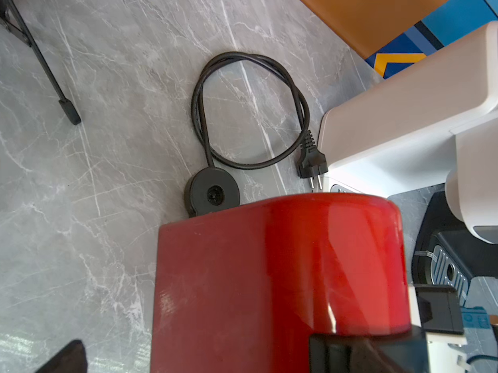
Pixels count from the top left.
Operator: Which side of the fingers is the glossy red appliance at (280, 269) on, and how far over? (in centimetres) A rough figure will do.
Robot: 3 centimeters to the right
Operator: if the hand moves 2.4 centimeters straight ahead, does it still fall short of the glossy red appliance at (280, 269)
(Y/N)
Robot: Y
